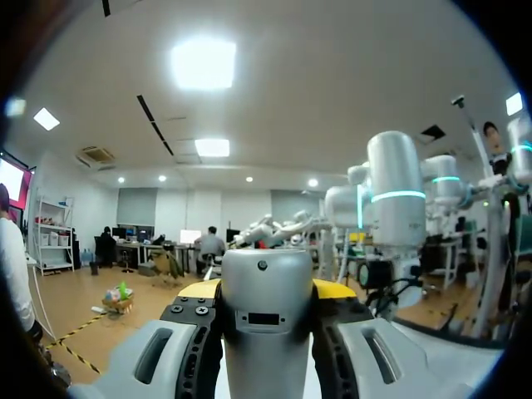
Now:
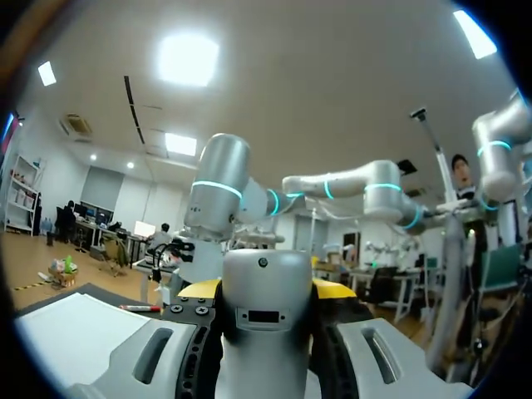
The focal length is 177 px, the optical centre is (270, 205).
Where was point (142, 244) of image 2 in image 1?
[190, 251]
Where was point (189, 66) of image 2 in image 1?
[208, 70]
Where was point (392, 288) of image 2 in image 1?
[440, 255]
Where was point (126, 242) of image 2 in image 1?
[174, 252]
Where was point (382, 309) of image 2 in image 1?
[433, 277]
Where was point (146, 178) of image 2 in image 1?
[181, 186]
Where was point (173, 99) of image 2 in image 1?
[197, 106]
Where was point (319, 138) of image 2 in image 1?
[351, 117]
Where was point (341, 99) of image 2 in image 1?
[367, 77]
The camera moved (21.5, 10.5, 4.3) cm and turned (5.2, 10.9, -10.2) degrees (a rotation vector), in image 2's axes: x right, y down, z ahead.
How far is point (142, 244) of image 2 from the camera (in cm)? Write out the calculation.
Match in image 1: (190, 251)
Lens distortion: too large to triangulate
Estimated depth ≈ 363.1 cm
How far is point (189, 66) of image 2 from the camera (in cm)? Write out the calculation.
Match in image 1: (208, 70)
Lens distortion: too large to triangulate
Estimated depth ≈ 121.8 cm
